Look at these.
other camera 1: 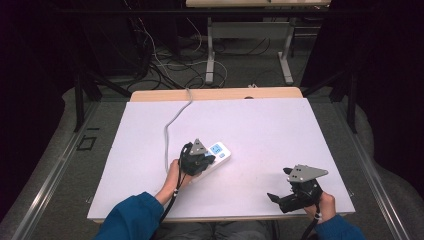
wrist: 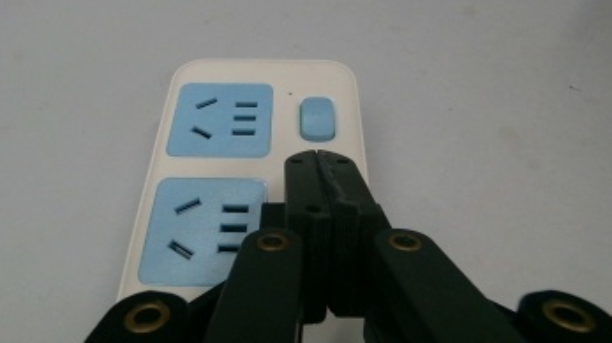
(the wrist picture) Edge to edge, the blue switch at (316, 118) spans 1.1 cm.
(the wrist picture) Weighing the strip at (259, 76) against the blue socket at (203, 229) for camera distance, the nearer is the blue socket.
